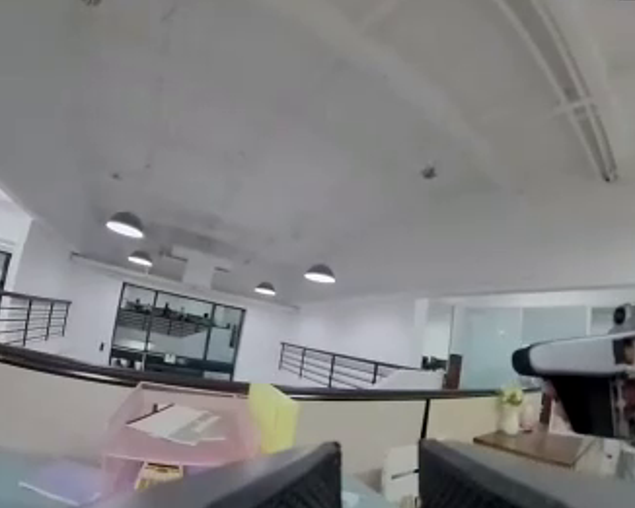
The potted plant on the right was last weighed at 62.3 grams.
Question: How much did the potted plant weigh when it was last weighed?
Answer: It weighed 62.3 grams.

Question: Tell me the distance from the viewpoint to the white ceiling near 291,41.
Answer: 2.52 metres

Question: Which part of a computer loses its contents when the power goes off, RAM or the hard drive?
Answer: The RAM

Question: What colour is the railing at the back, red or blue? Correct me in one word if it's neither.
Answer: Black

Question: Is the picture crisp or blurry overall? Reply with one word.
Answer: Blurry

Question: Tell me which of the spot at 279,121 and the spot at 474,76 sits nearer to the lens.
Answer: the spot at 474,76

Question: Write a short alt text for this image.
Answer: A tilted view from a robot gripper shows an office with a high ceiling, hanging lamps and a desk partition.

